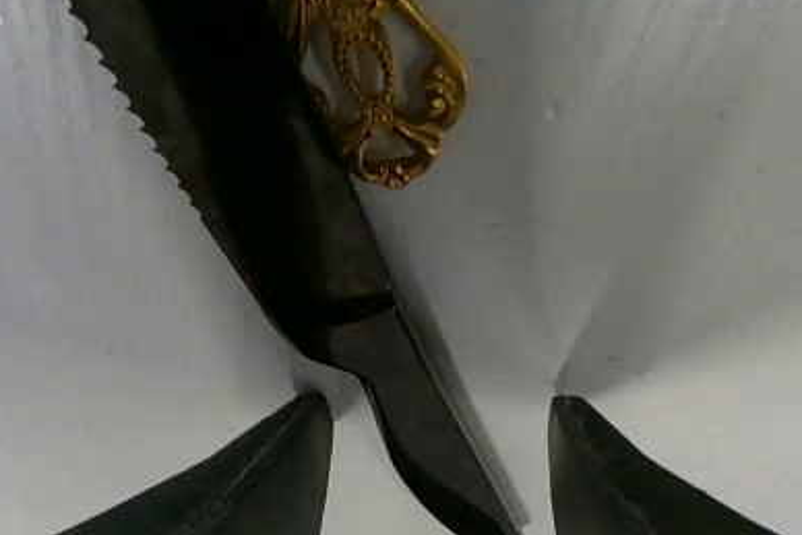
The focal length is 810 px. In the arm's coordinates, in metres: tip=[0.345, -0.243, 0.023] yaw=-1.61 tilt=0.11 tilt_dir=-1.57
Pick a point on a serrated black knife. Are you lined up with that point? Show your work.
Serrated black knife: at (259, 162)
Going straight down, the gripper lands at: (437, 410)
Offset right in the image ≈ -0.020 m
Offset up in the image ≈ 0.065 m
Image right, in the arm's axes = (cos(yaw), sin(yaw)) = (cos(-1.61), sin(-1.61)) = (-0.039, -0.999)
Image up, in the arm's axes = (-sin(yaw), cos(yaw)) = (0.999, -0.039)
Move = offset right × image right + offset up × image up = -0.020 × (-0.039, -0.999) + 0.065 × (0.999, -0.039) = (0.066, 0.017) m
New position = tip + move = (0.345, -0.243) + (0.066, 0.017) = (0.411, -0.226) m
Length of the move = √(0.066² + 0.017²) = 0.068 m
Lined up (within 0.02 m)? 0.068 ≥ 0.02, so no
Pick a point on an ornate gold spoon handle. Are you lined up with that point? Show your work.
Ornate gold spoon handle: at (356, 38)
Going straight down, the gripper lands at: (437, 410)
Offset right in the image ≈ -0.007 m
Offset up in the image ≈ 0.080 m
Image right, in the arm's axes = (cos(yaw), sin(yaw)) = (cos(-1.61), sin(-1.61)) = (-0.039, -0.999)
Image up, in the arm's axes = (-sin(yaw), cos(yaw)) = (0.999, -0.039)
Move = offset right × image right + offset up × image up = -0.007 × (-0.039, -0.999) + 0.080 × (0.999, -0.039) = (0.080, 0.004) m
New position = tip + move = (0.345, -0.243) + (0.080, 0.004) = (0.425, -0.239) m
Length of the move = √(0.080² + 0.004²) = 0.080 m
Lined up (within 0.02 m)? 0.080 ≥ 0.02, so no
